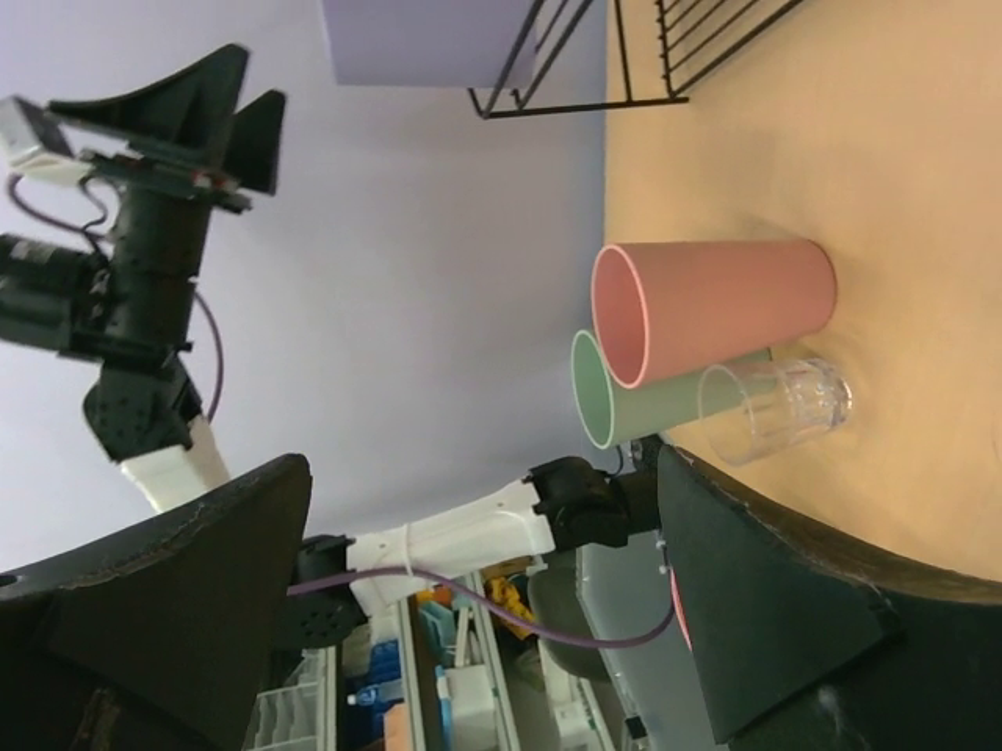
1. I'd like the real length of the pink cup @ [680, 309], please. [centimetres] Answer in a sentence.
Physically, the pink cup @ [680, 309] is about 14.1 cm in length.
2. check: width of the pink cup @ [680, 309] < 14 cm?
yes
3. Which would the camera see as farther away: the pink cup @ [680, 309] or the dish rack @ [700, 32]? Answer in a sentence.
Ranking the pink cup @ [680, 309] and the dish rack @ [700, 32] by depth, the farther comes out as the dish rack.
